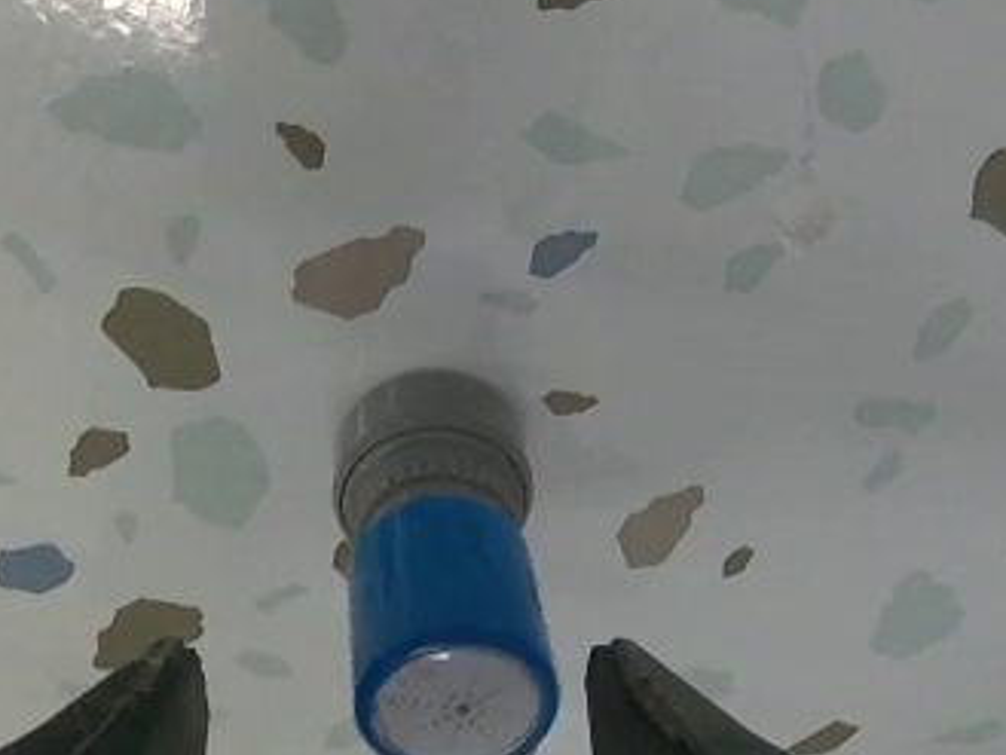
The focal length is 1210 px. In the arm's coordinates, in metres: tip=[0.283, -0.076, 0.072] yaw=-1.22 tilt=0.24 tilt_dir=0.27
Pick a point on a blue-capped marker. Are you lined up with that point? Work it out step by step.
Blue-capped marker: at (451, 640)
Where the gripper would land: (390, 555)
Error right in the picture ≈ 0.008 m
Error up in the picture ≈ -0.003 m
Picture right, in the arm's axes = (cos(yaw), sin(yaw)) = (cos(-1.22), sin(-1.22)) = (0.344, -0.939)
Picture up, in the arm's axes = (-sin(yaw), cos(yaw)) = (0.939, 0.344)
Move = error right × picture right + error up × picture up = 0.008 × (0.344, -0.939) + (-0.003) × (0.939, 0.344) = (0.000, -0.009) m
Target = tip + move = (0.283, -0.076) + (0.000, -0.009) = (0.283, -0.085) m
Distance to move = √(0.000² + (-0.009)²) = 0.009 m
Lined up (within 0.02 m)? 0.009 < 0.02, so yes
